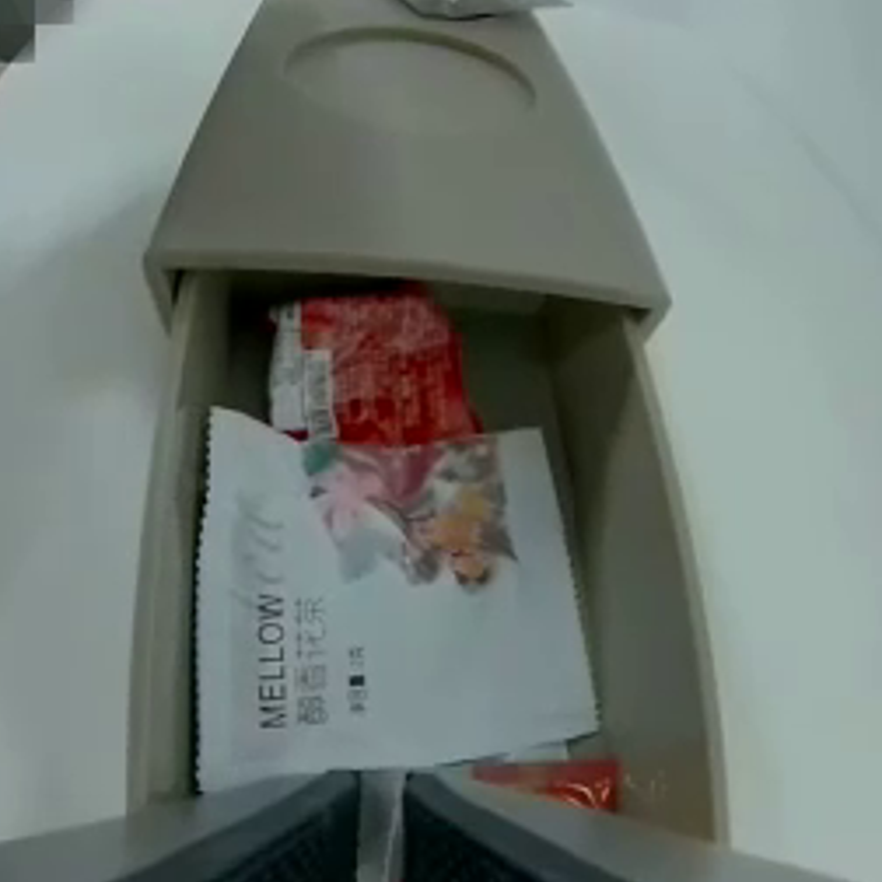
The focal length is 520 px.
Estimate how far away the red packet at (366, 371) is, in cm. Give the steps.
Real size ≈ 5.6 cm
Edges: (266, 385), (461, 359)
Size in the image = √((461 − 266)² + (385 − 359)²) = 197 px
Depth = focal length × real size ÷ size in the image = 520 × 5.6 ÷ 197 = 14.8 cm
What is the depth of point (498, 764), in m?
0.119
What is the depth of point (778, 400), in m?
0.193
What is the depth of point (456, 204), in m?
0.112
